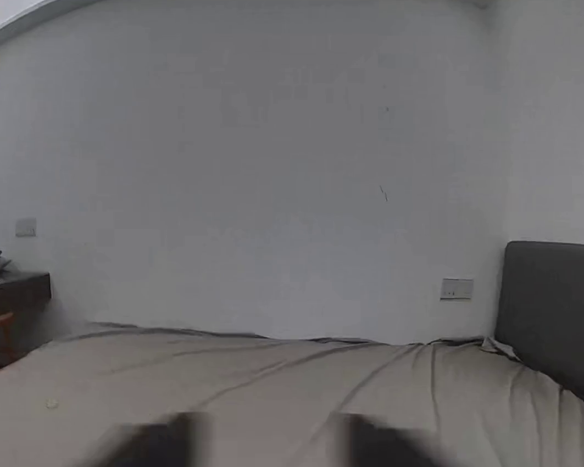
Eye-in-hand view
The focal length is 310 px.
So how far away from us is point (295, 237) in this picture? 1.30 meters
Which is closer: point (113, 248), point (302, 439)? point (302, 439)
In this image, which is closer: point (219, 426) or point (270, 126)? point (219, 426)
